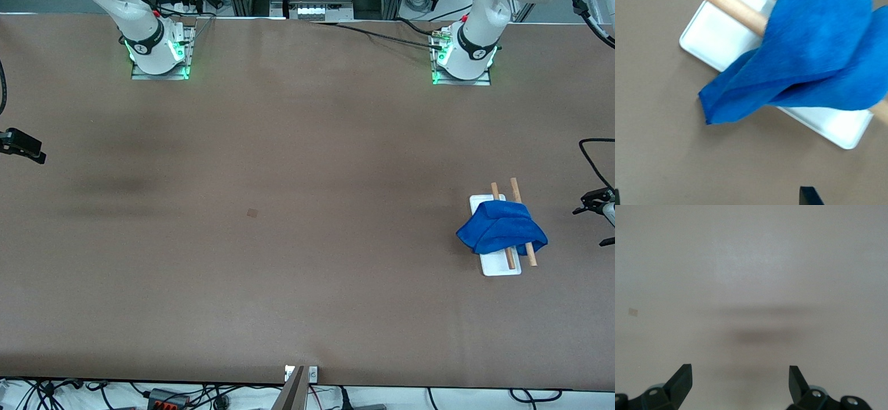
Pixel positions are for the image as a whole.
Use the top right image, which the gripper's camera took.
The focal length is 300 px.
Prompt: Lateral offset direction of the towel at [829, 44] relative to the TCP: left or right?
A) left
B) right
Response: B

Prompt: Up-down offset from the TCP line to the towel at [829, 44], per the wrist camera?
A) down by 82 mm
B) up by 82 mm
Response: B

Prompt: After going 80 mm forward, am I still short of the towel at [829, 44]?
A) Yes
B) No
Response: B

